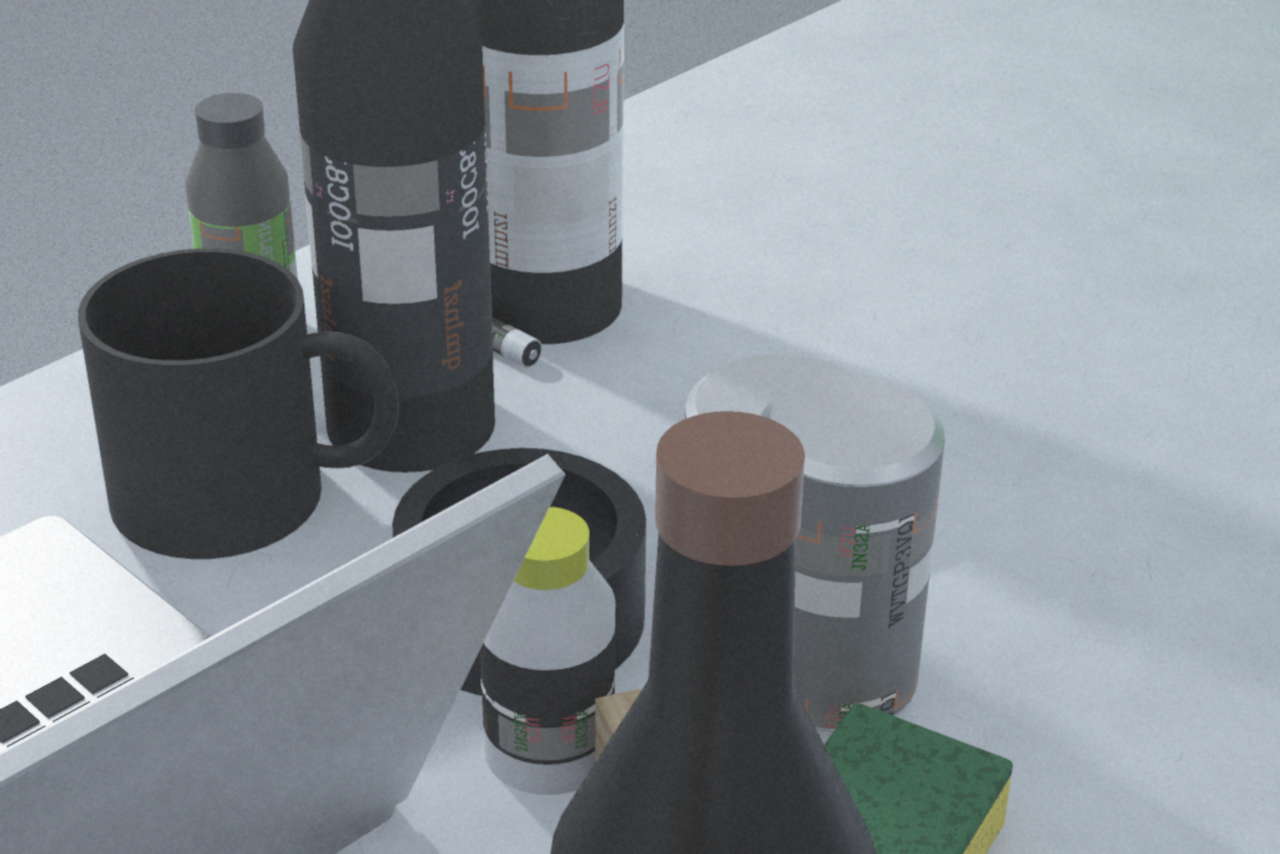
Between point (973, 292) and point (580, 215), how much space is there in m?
0.211

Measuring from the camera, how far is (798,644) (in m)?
0.779

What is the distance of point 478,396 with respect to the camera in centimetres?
93.5

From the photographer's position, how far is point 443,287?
889 millimetres

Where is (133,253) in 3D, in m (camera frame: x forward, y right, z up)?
(2.403, -0.569, 0.195)

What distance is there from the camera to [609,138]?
3.207 ft

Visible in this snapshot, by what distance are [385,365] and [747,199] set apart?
32.4cm

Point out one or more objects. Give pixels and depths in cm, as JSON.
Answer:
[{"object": "mug", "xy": [218, 417], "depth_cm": 84.6}]

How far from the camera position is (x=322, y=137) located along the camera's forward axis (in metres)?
0.852

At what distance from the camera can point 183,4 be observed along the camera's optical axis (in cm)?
296.4

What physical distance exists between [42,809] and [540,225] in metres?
0.503

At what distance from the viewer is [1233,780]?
0.784 m

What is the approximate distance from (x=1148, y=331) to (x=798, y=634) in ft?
1.129

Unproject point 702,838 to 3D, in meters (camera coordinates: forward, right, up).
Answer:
(0.459, 0.013, -0.088)

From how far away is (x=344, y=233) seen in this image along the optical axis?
872mm

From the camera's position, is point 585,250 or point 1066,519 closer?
point 1066,519
